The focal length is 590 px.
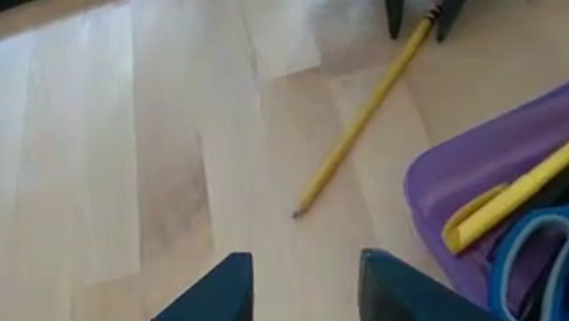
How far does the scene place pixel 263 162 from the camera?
15.17 inches

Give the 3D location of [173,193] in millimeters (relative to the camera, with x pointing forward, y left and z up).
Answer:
(387, 75, -22)

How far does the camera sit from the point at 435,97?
387 mm

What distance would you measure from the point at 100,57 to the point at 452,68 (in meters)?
0.278

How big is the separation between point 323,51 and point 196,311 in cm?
36.9

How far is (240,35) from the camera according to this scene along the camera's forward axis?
0.461 m

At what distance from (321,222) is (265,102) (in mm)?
106

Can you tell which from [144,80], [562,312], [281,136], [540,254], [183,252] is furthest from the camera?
[144,80]

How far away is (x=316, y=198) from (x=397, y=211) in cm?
4.9

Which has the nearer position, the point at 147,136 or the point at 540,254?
the point at 540,254

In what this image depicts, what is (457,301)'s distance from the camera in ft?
0.275

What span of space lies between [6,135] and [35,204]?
8.2 centimetres

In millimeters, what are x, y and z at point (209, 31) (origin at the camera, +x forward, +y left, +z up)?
(471, 61, 103)

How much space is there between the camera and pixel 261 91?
1.384 ft

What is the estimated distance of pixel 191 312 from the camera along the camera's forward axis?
78 millimetres

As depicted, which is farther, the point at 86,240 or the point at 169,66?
the point at 169,66

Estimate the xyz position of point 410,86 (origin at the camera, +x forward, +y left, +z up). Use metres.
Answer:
(0.397, -0.082, 0.049)

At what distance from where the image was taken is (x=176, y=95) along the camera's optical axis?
1.436ft

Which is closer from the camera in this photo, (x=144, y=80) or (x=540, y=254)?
(x=540, y=254)

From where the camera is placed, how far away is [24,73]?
49.3 cm

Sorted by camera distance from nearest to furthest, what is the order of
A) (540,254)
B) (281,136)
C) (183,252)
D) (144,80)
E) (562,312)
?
(562,312) → (540,254) → (183,252) → (281,136) → (144,80)

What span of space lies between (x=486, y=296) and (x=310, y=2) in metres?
0.263

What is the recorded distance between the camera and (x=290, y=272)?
337 mm
